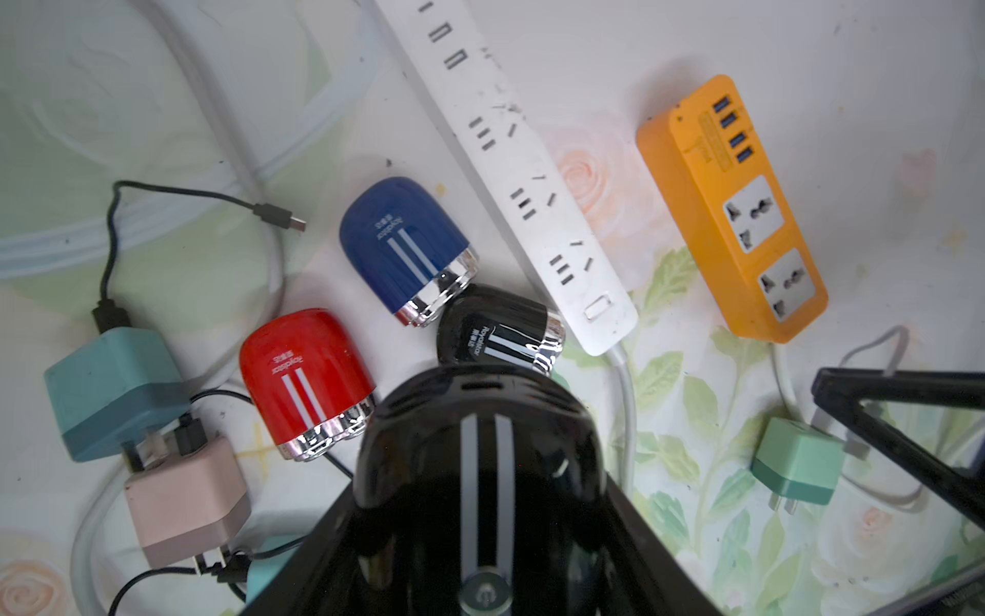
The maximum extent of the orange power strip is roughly 16 cm.
